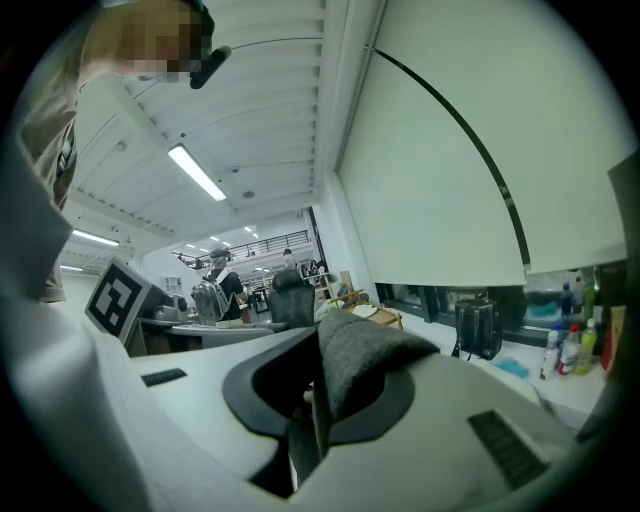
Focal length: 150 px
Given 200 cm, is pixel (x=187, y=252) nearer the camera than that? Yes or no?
No.
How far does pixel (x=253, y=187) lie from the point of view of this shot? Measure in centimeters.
Around 254.2 cm.
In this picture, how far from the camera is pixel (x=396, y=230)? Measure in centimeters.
Around 122.0 cm.
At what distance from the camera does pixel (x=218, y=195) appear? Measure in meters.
Around 1.970 m.
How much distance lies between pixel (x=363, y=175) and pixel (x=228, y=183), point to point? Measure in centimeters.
Around 217.0 cm.
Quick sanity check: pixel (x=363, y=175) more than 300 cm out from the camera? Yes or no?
No.
